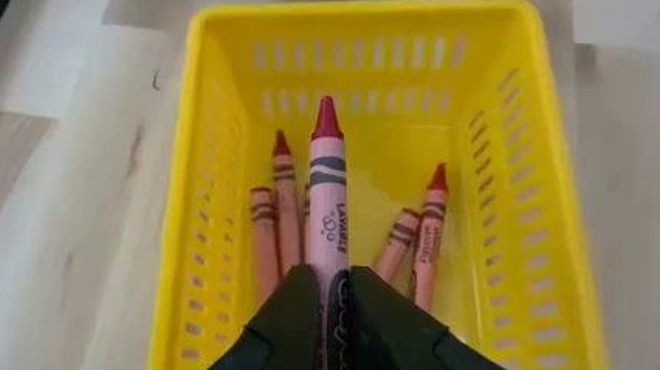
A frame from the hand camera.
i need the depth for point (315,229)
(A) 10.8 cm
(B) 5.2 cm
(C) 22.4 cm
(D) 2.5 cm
A
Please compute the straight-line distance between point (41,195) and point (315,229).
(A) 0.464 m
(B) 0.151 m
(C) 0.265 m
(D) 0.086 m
B
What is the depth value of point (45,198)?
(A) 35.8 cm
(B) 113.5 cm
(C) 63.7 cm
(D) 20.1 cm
D
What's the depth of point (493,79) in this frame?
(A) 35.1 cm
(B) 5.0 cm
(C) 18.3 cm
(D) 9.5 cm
C
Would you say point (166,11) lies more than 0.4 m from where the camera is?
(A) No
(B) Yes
A
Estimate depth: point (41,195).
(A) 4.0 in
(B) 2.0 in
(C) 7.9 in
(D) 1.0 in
C
